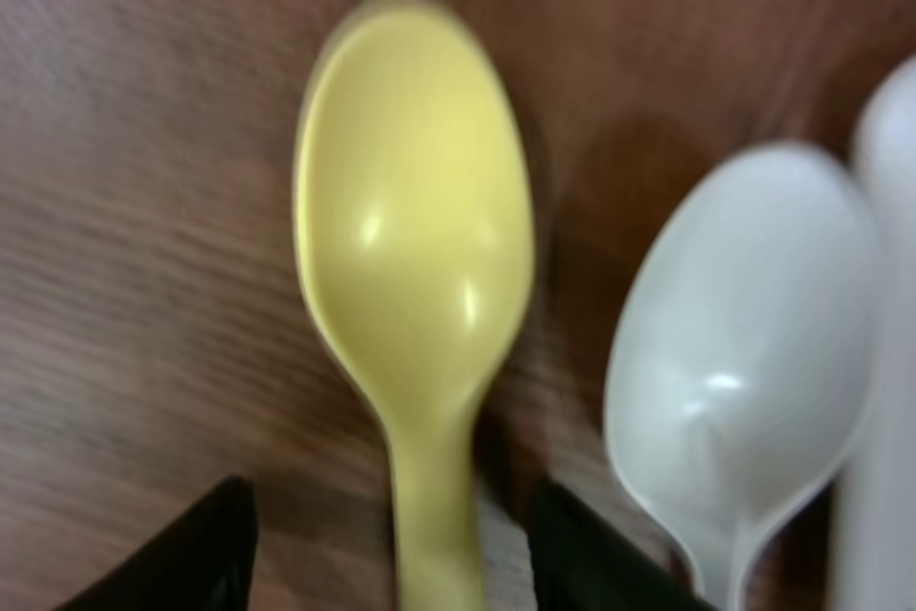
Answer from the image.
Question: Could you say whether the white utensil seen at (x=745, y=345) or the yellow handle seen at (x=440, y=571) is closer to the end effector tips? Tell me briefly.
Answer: The yellow handle is nearest.

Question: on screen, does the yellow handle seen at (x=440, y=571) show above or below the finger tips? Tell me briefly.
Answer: In the photo, the yellow handle seen at (x=440, y=571) is below the finger tips.

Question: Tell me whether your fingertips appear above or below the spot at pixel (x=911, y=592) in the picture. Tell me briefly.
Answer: The fingertips appear above the spot at pixel (x=911, y=592) in the picture.

